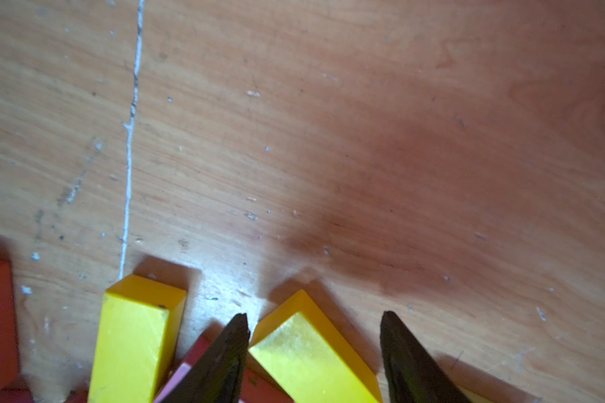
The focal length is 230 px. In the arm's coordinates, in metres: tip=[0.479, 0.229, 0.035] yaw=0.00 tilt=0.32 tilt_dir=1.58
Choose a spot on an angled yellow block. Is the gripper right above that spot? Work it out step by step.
Angled yellow block: at (307, 356)
Spot straight below the gripper: (318, 317)
Gap right in the image ≈ -0.005 m
Gap up in the image ≈ -0.016 m
Image right, in the arm's axes = (cos(yaw), sin(yaw)) = (cos(0.00), sin(0.00)) = (1.000, 0.000)
Image up, in the arm's axes = (-sin(yaw), cos(yaw)) = (0.000, 1.000)
Move = gap right · image right + gap up · image up = -0.005 · (1.000, 0.000) + (-0.016) · (0.000, 1.000) = (-0.005, -0.016) m
Goal = tip + move = (0.479, 0.229) + (-0.005, -0.016) = (0.474, 0.213) m
Distance to move = √((-0.005)² + (-0.016)²) = 0.017 m
Lined up (within 0.02 m)? 0.017 < 0.02, so yes
